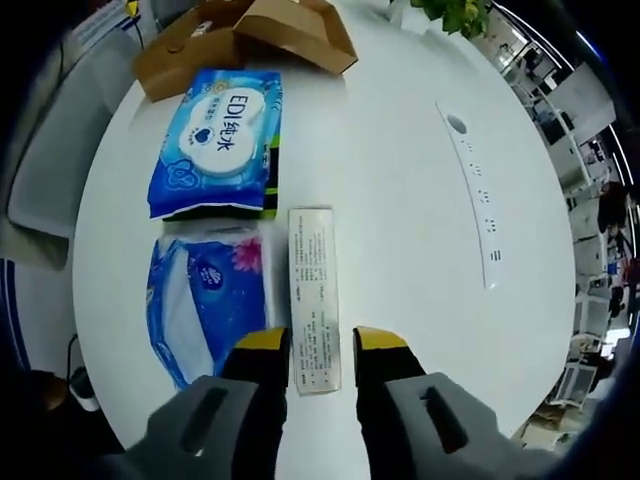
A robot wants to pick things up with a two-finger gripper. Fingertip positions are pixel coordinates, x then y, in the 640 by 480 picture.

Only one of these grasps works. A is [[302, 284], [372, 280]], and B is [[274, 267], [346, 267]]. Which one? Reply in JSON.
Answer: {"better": "B", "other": "finger_hits_object"}

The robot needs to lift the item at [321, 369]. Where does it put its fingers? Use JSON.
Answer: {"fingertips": [[275, 303], [345, 299]]}

